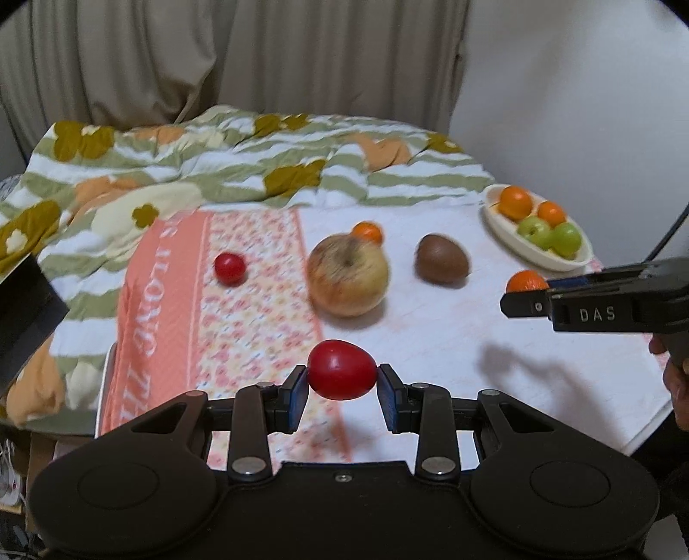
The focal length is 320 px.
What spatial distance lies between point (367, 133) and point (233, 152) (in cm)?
50.8

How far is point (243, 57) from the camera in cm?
99.5

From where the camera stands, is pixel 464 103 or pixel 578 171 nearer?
pixel 578 171

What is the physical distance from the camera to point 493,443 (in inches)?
2.86

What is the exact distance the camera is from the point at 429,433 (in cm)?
7.7

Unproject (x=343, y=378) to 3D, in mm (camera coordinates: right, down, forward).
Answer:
(0, 34, 139)

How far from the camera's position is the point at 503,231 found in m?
0.387

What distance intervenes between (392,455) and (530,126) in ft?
3.936

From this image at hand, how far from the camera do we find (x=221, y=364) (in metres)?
0.244

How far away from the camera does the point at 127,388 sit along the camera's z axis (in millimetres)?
188

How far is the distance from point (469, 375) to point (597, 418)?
0.164 meters

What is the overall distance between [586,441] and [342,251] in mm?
227

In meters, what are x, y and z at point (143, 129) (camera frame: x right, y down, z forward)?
(-0.775, -0.662, 0.935)

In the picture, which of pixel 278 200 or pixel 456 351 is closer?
pixel 456 351

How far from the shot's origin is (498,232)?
400 mm

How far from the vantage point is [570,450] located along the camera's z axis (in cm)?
5.7

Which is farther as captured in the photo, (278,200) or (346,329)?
(278,200)

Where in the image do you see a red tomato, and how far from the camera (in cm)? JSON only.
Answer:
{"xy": [342, 375], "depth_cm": 13.9}
